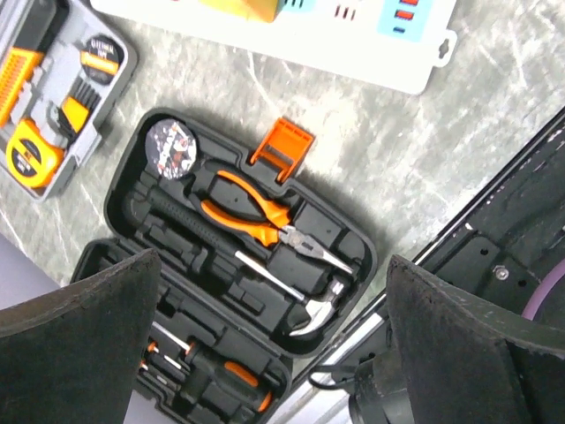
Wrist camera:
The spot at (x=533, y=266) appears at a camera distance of 12.2 inches.
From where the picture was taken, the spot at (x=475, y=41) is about 11.5 inches away.
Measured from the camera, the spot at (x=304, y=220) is 13.1 inches away.
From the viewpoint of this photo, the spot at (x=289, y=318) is 14.2 inches away.
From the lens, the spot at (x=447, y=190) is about 12.6 inches away.
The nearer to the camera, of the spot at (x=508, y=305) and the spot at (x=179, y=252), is the spot at (x=508, y=305).
